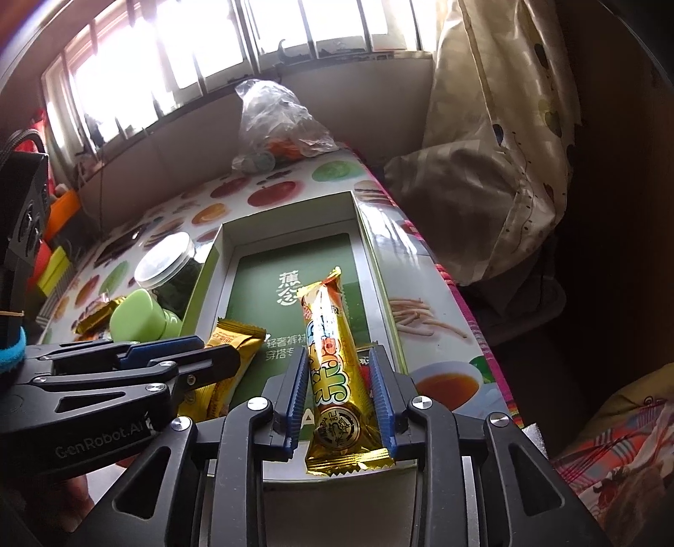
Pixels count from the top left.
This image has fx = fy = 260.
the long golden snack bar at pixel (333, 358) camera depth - 4.6 in
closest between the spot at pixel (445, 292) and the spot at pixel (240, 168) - the spot at pixel (445, 292)
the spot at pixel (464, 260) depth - 19.2 in
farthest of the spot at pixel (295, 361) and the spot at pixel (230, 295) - the spot at pixel (230, 295)
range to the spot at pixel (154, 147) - 19.2 in
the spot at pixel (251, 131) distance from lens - 16.5 in
